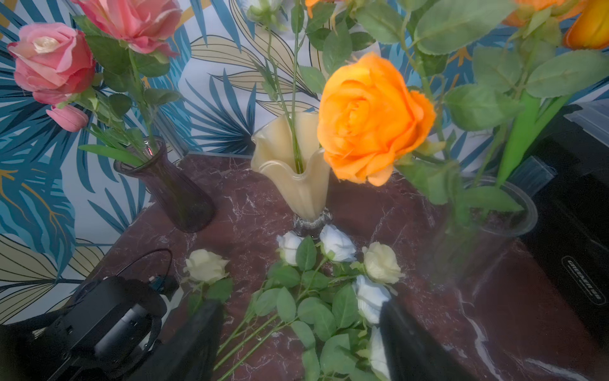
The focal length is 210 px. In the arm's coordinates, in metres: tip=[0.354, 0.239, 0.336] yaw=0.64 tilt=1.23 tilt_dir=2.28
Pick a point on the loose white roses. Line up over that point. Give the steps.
Loose white roses: at (338, 242)
Going straight down, the gripper lands at: (336, 378)
Error right in the image ≈ 0.027 m
Error up in the image ≈ 0.173 m
Image right, in the arm's axes = (cos(yaw), sin(yaw)) = (cos(0.64), sin(0.64)) = (0.802, 0.597)
Image up, in the arm's axes = (-sin(yaw), cos(yaw)) = (-0.597, 0.802)
Move = error right × image right + error up × image up = 0.027 × (0.802, 0.597) + 0.173 × (-0.597, 0.802) = (-0.082, 0.155) m
New position = tip + move = (0.354, 0.239) + (-0.082, 0.155) = (0.272, 0.394) m
Length of the move = √((-0.082)² + 0.155²) = 0.175 m
Lined up already (within 0.02 m)? 0.175 ≥ 0.02, so no
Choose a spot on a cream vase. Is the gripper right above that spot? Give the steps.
Cream vase: at (290, 178)
Going straight down, the gripper lands at: (336, 378)
Error right in the image ≈ -0.035 m
Error up in the image ≈ 0.194 m
Image right, in the arm's axes = (cos(yaw), sin(yaw)) = (cos(0.64), sin(0.64)) = (0.802, 0.597)
Image up, in the arm's axes = (-sin(yaw), cos(yaw)) = (-0.597, 0.802)
Move = error right × image right + error up × image up = -0.035 × (0.802, 0.597) + 0.194 × (-0.597, 0.802) = (-0.144, 0.135) m
New position = tip + move = (0.354, 0.239) + (-0.144, 0.135) = (0.210, 0.374) m
Length of the move = √((-0.144)² + 0.135²) = 0.197 m
Lined up (within 0.02 m)? 0.197 ≥ 0.02, so no
